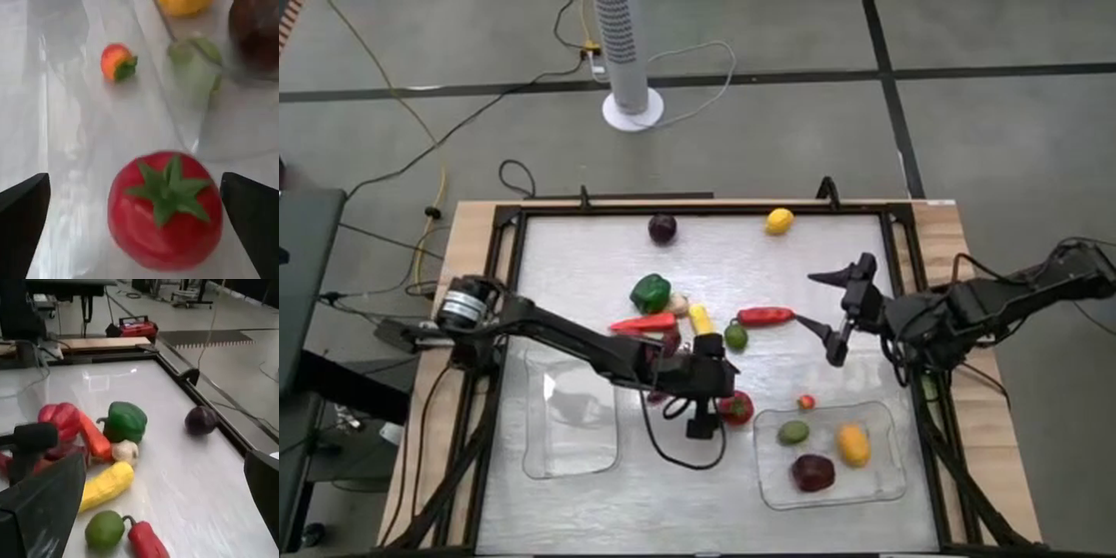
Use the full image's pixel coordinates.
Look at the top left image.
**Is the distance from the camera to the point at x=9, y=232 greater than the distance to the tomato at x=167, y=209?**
No

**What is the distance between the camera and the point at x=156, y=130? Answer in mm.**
215 mm from the camera.

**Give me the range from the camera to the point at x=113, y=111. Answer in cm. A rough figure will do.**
Maybe 22 cm.

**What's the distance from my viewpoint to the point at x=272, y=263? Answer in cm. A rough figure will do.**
Roughly 8 cm from the viewpoint.

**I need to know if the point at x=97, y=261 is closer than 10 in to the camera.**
Yes

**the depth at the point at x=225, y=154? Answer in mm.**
It's 205 mm away.

